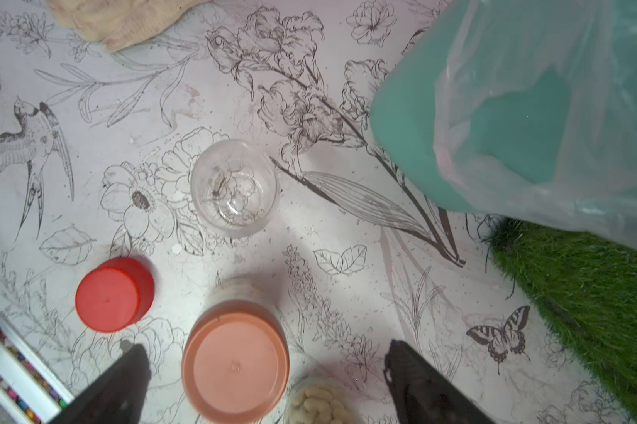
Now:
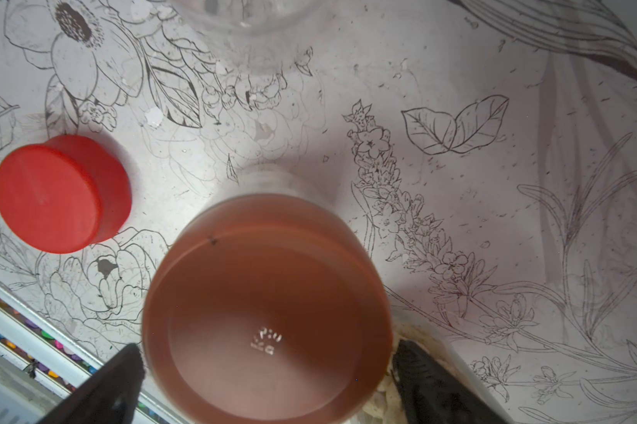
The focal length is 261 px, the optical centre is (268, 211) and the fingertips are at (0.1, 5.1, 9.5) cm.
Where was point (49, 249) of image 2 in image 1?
[101, 329]
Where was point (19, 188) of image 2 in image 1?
[92, 290]
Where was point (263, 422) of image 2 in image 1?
[232, 413]
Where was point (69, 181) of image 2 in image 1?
[125, 287]
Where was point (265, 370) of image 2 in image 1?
[235, 385]
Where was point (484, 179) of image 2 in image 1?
[362, 289]
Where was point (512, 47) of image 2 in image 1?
[363, 223]
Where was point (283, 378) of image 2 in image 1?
[243, 389]
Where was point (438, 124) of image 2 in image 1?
[333, 258]
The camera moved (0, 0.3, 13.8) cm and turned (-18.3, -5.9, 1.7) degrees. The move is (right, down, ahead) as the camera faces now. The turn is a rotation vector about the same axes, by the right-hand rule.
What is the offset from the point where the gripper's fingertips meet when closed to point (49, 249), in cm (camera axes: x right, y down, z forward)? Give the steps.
Match in image 1: (101, 329)
Lens distortion: small
Without the rotation = (101, 329) rotated by (18.3, 5.9, -1.7) degrees = (150, 239)
Disparity in x = 150 - 49 = 101 px
Pixels from centre = 150 - 268 = -118 px
Depth = (focal length * move right - pixels from centre * move ahead) / disparity = (261 * 0 - (-118) * 13.8) / 101 = (0 - (-1628.4)) / 101 = 1628.4 / 101 = 16.1 cm
Right of the camera ≈ -13.6 cm
Down from the camera ≈ 2.2 cm
Offset = (right, down, depth) - fingertips = (-13.6, 2.2, 16.1) - (0.1, 5.1, 9.5) = (-13.7, -2.9, 6.6) cm
Is that point where the fingertips would close? no
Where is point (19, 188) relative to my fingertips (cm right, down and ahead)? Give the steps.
Match in image 1: (92, 290)
Lens distortion: small
Without the rotation = (92, 290) rotated by (18.3, 5.9, -1.7) degrees = (136, 207)
Disparity in x = 136 - 19 = 117 px
Pixels from centre = 136 - 268 = -132 px
Depth = (focal length * move right - pixels from centre * move ahead) / disparity = (261 * 0 - (-132) * 13.8) / 117 = (0 - (-1821.6)) / 117 = 1821.6 / 117 = 15.6 cm
Right of the camera ≈ -14.9 cm
Down from the camera ≈ -1.2 cm
Offset = (right, down, depth) - fingertips = (-14.9, -1.2, 15.6) - (0.1, 5.1, 9.5) = (-15.0, -6.3, 6.1) cm
Is that point where the fingertips would close? no
